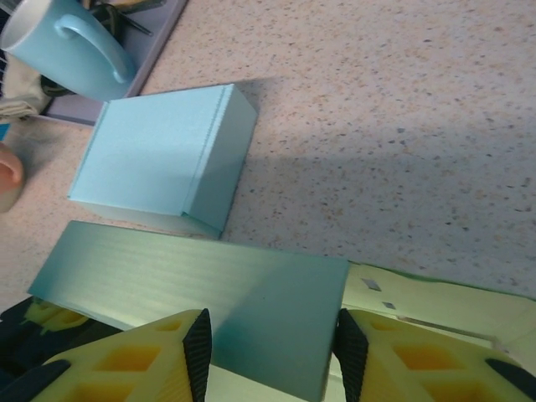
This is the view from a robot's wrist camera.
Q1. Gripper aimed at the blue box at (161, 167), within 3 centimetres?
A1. no

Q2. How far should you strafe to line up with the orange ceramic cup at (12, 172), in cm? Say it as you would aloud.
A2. thirty-two centimetres to the left

